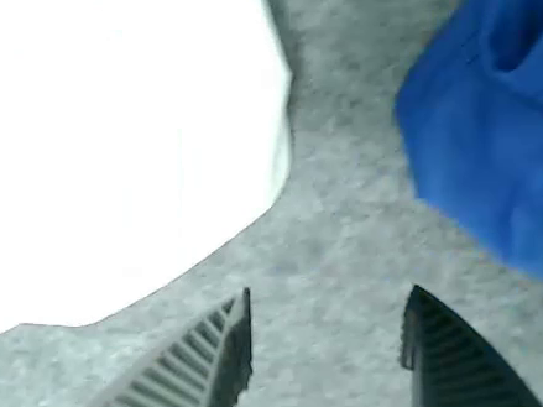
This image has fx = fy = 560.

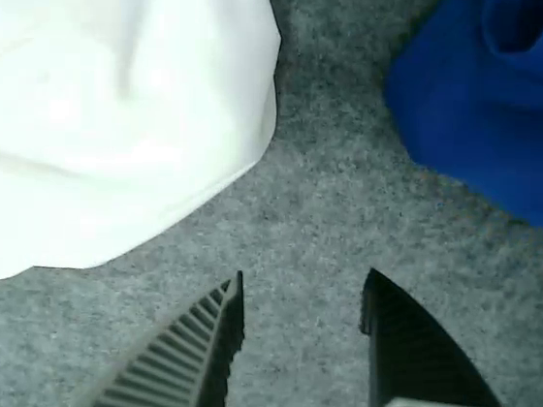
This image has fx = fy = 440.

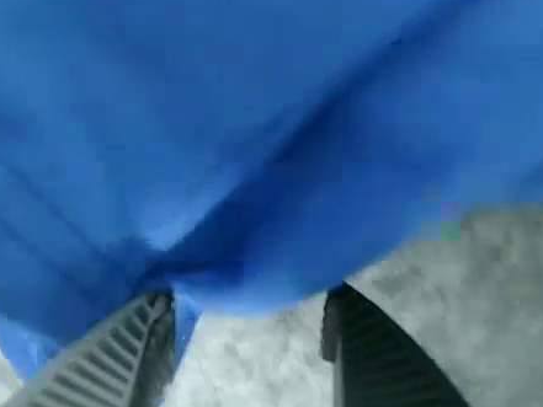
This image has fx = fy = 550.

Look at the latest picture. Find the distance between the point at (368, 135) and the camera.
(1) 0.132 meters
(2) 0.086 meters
1
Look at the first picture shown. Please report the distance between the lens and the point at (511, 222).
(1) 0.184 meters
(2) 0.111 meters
1
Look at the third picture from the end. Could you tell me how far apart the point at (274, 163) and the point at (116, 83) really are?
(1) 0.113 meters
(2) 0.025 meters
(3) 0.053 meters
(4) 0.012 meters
3
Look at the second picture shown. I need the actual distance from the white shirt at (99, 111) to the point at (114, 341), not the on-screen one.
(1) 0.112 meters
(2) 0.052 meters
1
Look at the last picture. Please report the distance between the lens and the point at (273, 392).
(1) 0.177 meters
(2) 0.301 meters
1
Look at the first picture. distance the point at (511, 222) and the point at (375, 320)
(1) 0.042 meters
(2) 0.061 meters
2
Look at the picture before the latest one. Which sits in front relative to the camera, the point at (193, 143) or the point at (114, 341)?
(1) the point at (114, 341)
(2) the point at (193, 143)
2
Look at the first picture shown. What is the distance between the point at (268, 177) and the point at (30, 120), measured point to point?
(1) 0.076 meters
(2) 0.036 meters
1
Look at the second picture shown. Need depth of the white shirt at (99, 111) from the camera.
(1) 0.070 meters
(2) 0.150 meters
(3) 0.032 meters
2
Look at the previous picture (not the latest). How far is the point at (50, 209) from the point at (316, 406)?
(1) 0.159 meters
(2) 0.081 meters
1
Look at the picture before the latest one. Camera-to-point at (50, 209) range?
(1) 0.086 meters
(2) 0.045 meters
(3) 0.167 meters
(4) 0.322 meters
3
